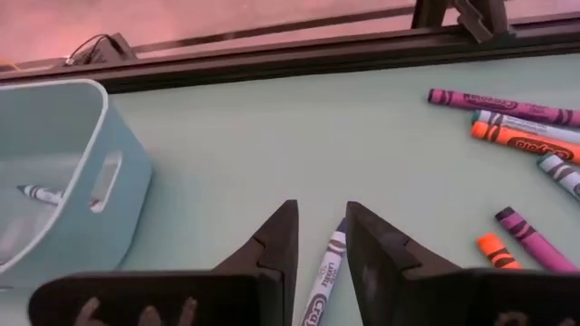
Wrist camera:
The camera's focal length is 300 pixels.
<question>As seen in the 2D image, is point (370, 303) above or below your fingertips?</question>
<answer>below</answer>
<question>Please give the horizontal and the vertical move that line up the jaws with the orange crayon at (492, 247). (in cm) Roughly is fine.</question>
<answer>8 right, then 3 down</answer>
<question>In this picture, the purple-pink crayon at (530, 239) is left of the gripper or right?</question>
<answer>right</answer>
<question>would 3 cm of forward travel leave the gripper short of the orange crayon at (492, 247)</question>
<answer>nope</answer>
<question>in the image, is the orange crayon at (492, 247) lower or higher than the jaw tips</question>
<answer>lower</answer>
